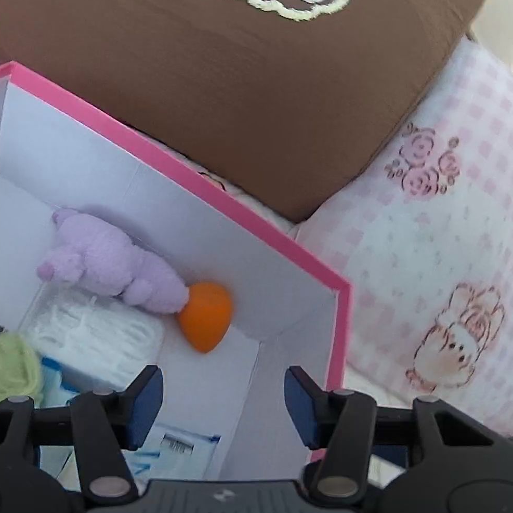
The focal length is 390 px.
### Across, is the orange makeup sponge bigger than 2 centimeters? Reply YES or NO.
YES

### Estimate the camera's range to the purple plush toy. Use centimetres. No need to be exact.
From the viewpoint of this photo, the purple plush toy is 23 centimeters away.

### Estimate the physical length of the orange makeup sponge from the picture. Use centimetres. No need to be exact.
Judging from the image, the orange makeup sponge is about 5 centimeters long.

